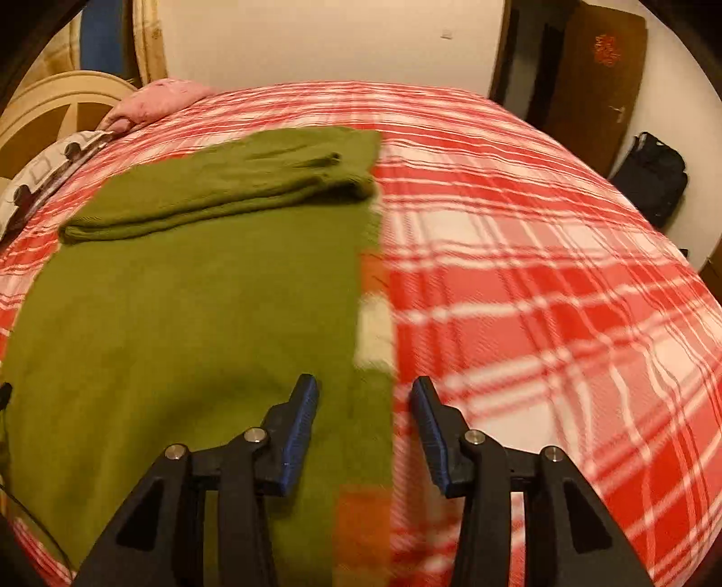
- viewer distance to point <538, 141> (centimeters): 47.7
- measured depth of point <320, 522> (centimeters): 7.9
- larger camera distance point <193, 354> or point <475, 98>: point <475, 98>
- point <580, 255> camera depth (centimeters): 19.2
